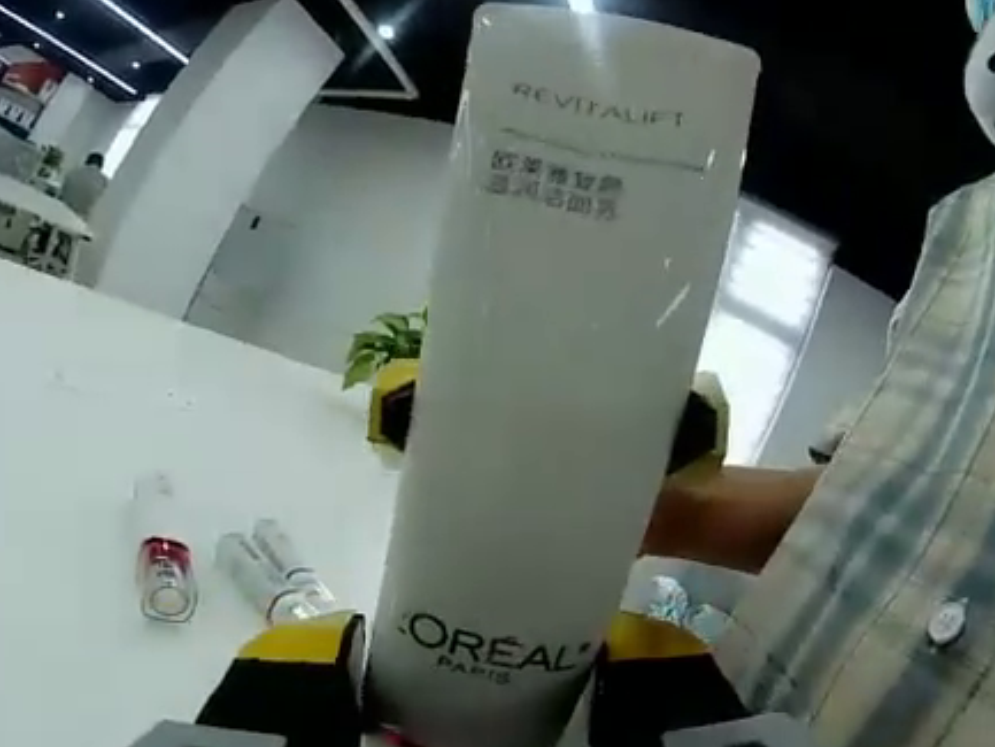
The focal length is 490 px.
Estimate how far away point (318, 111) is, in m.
3.422
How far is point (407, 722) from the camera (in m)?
0.078
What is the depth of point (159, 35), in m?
2.946
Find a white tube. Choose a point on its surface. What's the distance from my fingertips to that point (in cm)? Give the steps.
Where the fingertips would meet: at (459, 579), depth ≈ 12.4 cm
White tube: at (600, 122), depth ≈ 6.6 cm
Ahead = object depth − fingertip depth = 6.6 − 12.4 = -5.8 cm
Right of the fingertips ≈ 2.3 cm
Down from the fingertips ≈ -9.3 cm
Distance = √(ahead² + right² + down²) = √((-5.8)² + 2.3² + (-9.3)²) = 11.2 cm
